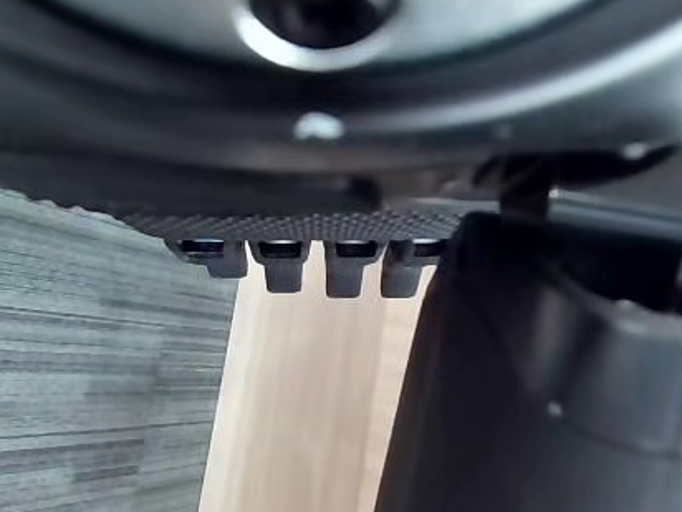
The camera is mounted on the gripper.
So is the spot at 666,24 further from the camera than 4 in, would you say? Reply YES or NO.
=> NO
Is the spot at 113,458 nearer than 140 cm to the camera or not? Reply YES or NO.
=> YES
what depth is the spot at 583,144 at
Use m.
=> approximately 0.055 m
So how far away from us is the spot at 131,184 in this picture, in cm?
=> approximately 6.2 cm
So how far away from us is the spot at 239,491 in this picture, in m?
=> approximately 0.729 m
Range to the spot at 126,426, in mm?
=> approximately 642 mm
